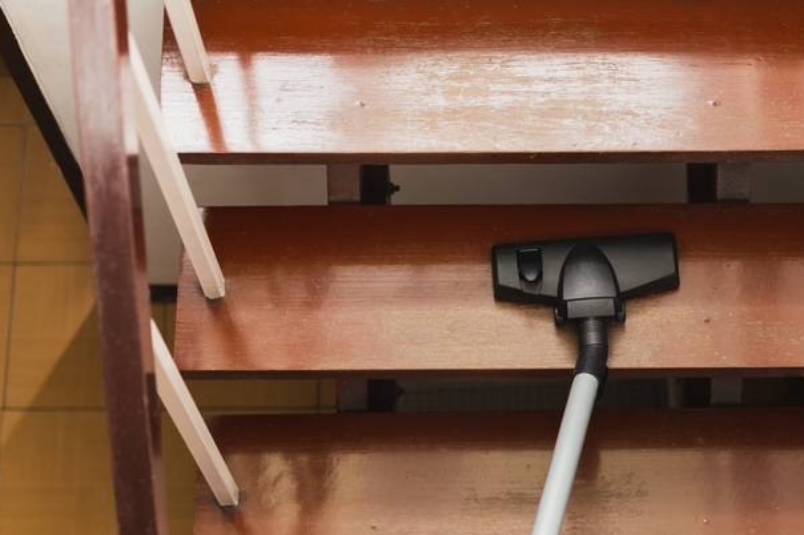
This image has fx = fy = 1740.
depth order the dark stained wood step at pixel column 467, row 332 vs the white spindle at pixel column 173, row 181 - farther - the dark stained wood step
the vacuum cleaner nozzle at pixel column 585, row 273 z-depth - 246 centimeters
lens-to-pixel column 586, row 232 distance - 253 centimeters
